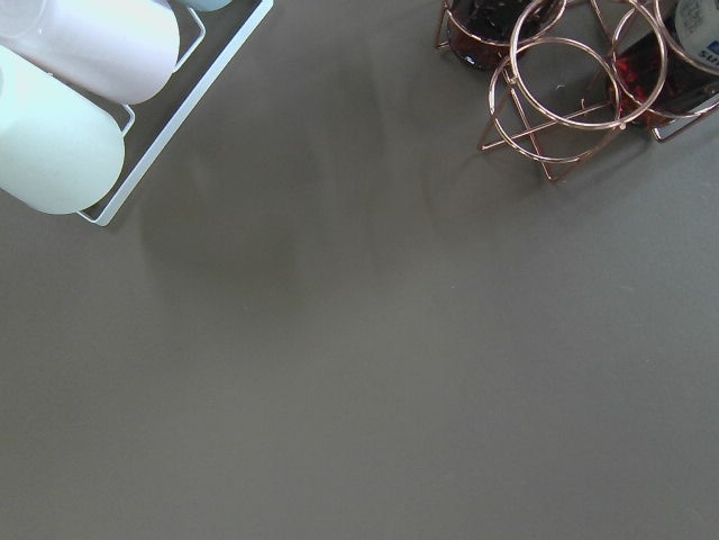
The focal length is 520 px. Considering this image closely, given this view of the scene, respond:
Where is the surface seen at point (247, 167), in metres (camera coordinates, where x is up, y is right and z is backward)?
(0.083, -0.088, -0.409)

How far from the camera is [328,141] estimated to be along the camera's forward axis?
0.409 meters

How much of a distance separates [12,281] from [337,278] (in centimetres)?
25.2

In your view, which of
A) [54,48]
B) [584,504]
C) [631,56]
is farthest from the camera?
[584,504]

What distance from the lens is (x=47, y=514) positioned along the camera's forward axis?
381 mm

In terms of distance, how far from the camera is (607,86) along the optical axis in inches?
15.80

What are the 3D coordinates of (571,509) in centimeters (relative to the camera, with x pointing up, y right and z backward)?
(-16.8, 15.0, -37.1)

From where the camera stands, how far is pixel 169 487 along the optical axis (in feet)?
1.251

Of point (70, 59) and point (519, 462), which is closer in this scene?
point (70, 59)

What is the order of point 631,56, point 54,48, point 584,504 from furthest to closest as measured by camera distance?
point 584,504 → point 631,56 → point 54,48

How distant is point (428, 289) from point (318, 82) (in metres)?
0.185

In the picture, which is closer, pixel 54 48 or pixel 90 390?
pixel 54 48

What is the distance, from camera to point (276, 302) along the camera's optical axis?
1.298 feet

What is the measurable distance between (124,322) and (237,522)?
170mm

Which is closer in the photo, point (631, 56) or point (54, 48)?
point (54, 48)

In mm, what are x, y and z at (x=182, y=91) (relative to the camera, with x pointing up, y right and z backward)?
(144, -141, -416)

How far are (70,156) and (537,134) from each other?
1.056 ft

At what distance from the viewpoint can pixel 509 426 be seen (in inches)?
14.95

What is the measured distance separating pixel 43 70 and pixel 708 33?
1.165 feet

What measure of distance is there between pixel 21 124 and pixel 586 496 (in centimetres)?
41.8

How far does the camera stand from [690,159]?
0.399 m

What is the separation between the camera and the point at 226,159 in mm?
410

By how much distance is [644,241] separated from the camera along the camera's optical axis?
0.393 metres
